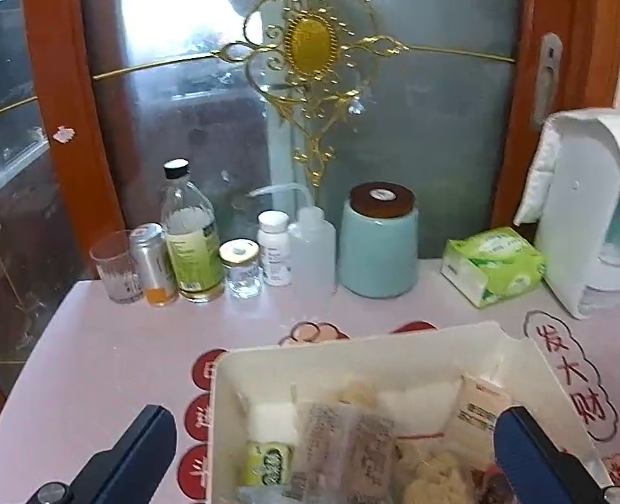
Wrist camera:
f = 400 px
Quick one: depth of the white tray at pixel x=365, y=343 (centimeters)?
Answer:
Roughly 36.9 centimeters.
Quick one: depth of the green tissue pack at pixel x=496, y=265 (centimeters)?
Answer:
Roughly 50.3 centimeters.
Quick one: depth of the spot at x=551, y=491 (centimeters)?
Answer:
Roughly 6.5 centimeters.
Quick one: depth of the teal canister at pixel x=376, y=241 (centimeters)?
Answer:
Roughly 50.2 centimeters.
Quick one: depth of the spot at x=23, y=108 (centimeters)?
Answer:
Roughly 50.2 centimeters.
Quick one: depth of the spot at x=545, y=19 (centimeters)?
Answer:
Roughly 43.6 centimeters.
